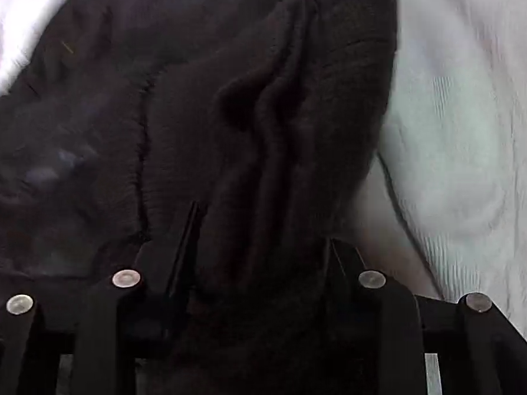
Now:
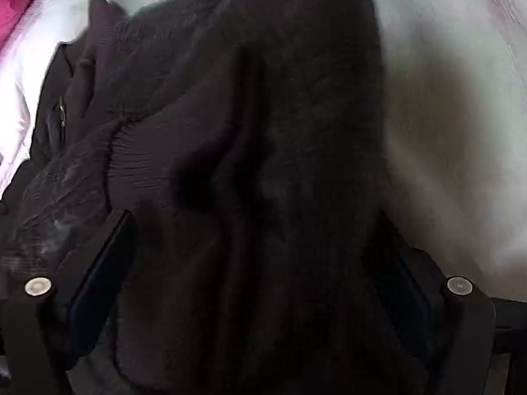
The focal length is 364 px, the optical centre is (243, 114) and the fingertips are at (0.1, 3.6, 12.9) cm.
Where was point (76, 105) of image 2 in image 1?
[85, 48]
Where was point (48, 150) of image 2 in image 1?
[42, 86]
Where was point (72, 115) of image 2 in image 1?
[80, 56]
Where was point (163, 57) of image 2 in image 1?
[195, 17]
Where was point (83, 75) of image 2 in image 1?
[100, 22]
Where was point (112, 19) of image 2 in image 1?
out of view
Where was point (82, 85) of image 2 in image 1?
[96, 31]
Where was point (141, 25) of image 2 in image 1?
out of view
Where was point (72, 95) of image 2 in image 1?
[82, 38]
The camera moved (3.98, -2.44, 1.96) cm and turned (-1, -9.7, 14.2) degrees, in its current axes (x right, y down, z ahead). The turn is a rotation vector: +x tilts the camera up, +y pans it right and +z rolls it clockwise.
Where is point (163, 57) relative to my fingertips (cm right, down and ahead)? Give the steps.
In image 1: (195, 17)
Lens distortion: small
With the camera's turn undone = (195, 17) rotated by (1, 9.7, -14.2) degrees = (233, 19)
Shift in x = 233 - 163 = 70 px
Pixels from centre = 233 - 243 = -10 px
Depth = (focal length * move right - pixels from centre * move ahead) / shift = (364 * 3.98 - (-10) * 1.96) / 70 = (1448.72 - (-19.6)) / 70 = 1468.32 / 70 = 21.0 cm
Right of the camera = (x - centre x) * depth / focal length = (163 - 243) * 21.0 / 364 = -4.6 cm
Down from the camera = (y - centre y) * depth / focal length = (57 - 114) * 21.0 / 364 = -3.3 cm
From the fingertips = (right, down, depth) - fingertips = (-4.6, -3.3, 21.0) - (0.1, 3.6, 12.9) = (-4.7, -6.9, 8.1) cm
Between the fingers? no
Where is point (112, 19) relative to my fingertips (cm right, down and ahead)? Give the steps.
In image 1: out of view, so can't triangulate
Depth by eye: about 29.5 cm
Right of the camera: about -11.4 cm
Down from the camera: about -8.3 cm
From the fingertips = (right, down, depth) - fingertips = (-11.4, -8.3, 29.5) - (0.1, 3.6, 12.9) = (-11.5, -11.9, 16.6) cm
Between the fingers? no
